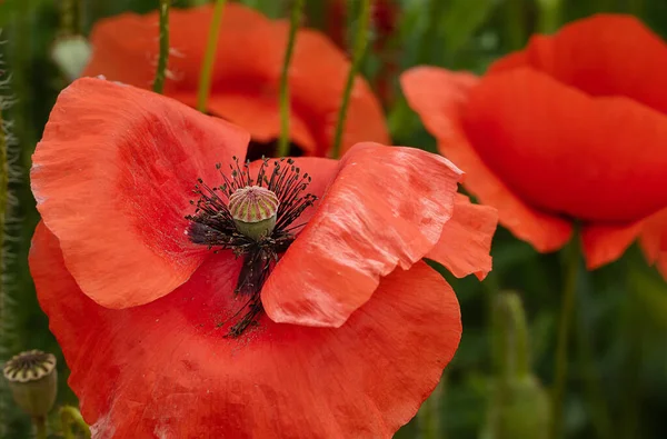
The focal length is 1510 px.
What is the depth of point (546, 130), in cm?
31.0
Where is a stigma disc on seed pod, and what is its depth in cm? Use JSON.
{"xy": [254, 211], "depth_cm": 24.3}
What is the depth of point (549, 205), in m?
0.319
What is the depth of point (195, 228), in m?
0.260
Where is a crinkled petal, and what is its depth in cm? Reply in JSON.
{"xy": [126, 187], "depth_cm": 24.3}
